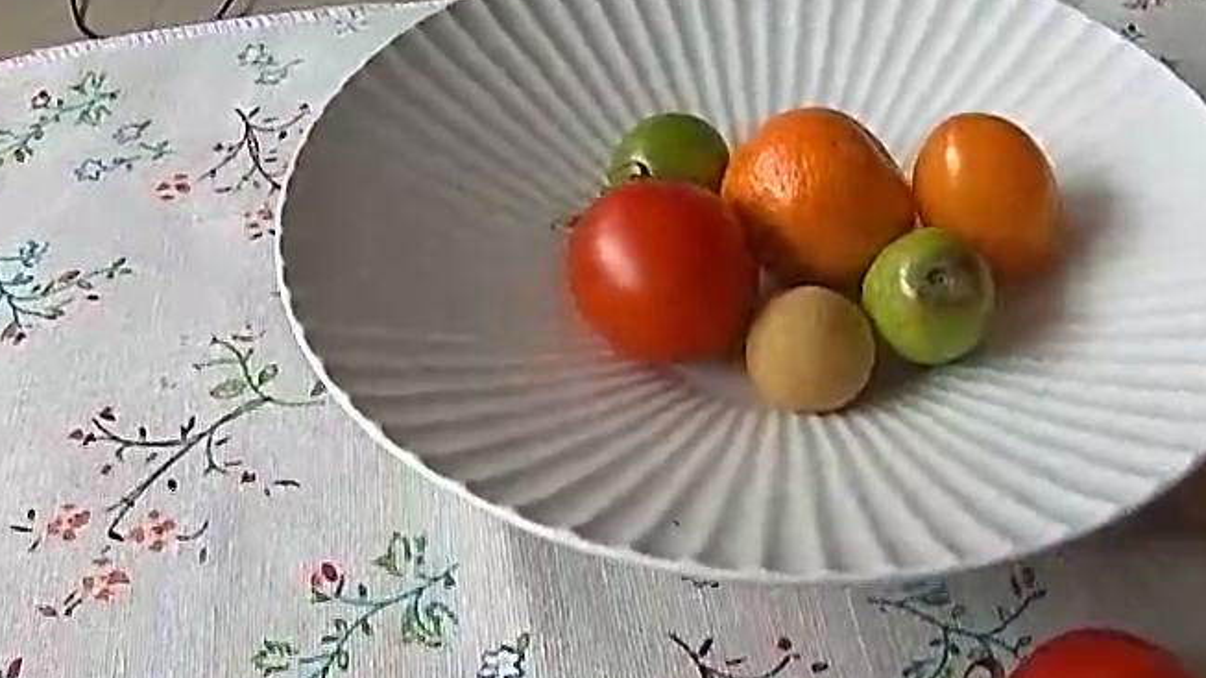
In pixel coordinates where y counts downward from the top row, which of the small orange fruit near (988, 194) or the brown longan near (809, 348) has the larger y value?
The brown longan.
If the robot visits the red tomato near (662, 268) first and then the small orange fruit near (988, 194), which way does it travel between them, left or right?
Right.
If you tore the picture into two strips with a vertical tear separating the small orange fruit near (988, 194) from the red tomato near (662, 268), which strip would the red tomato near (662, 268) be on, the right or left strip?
Left.
